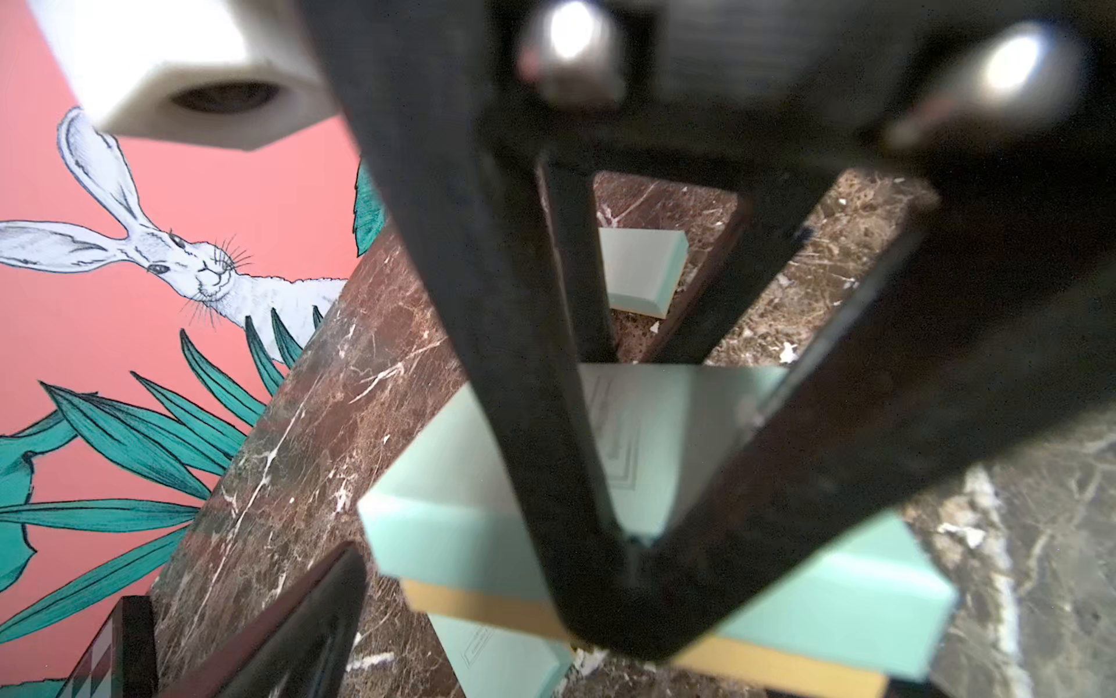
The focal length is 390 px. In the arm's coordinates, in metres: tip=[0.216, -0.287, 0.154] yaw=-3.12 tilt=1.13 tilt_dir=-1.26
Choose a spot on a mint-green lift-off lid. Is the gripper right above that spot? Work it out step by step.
Mint-green lift-off lid: at (862, 604)
Spot straight below the gripper: (548, 560)
Gap right in the picture ≈ 0.058 m
Gap up in the picture ≈ -0.009 m
Picture right, in the arm's axes = (cos(yaw), sin(yaw)) = (cos(-3.12), sin(-3.12)) = (-1.000, -0.022)
Picture up, in the arm's axes = (-sin(yaw), cos(yaw)) = (0.022, -1.000)
Move = gap right × picture right + gap up × picture up = 0.058 × (-1.000, -0.022) + (-0.009) × (0.022, -1.000) = (-0.058, 0.008) m
Goal = tip + move = (0.216, -0.287) + (-0.058, 0.008) = (0.158, -0.279) m
Distance to move = √((-0.058)² + 0.008²) = 0.059 m
Lined up (within 0.02 m)? 0.059 ≥ 0.02, so no
